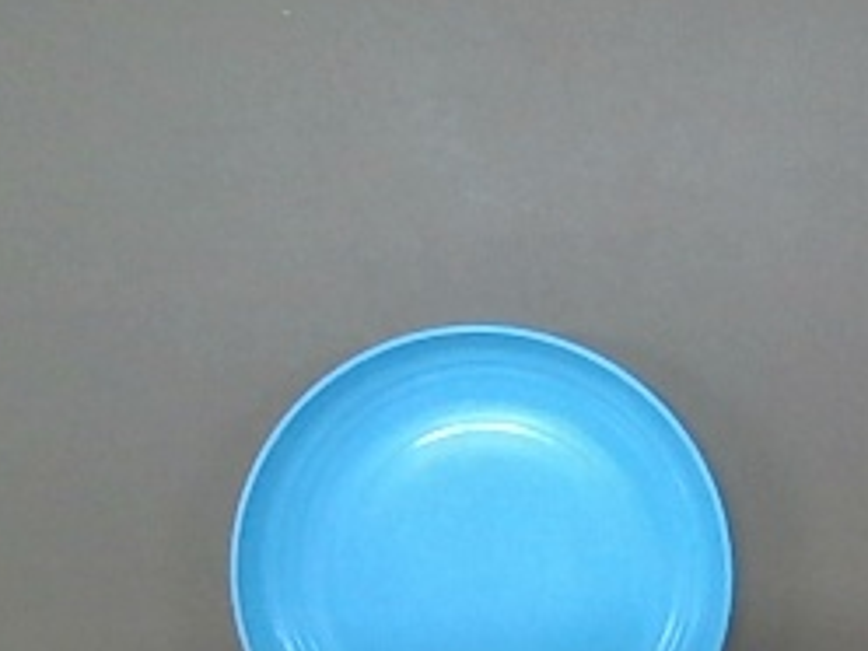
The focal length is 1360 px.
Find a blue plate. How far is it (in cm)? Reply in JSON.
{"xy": [481, 523], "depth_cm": 55.1}
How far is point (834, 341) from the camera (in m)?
0.55
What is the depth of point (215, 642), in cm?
56.2
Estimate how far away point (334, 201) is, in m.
0.54
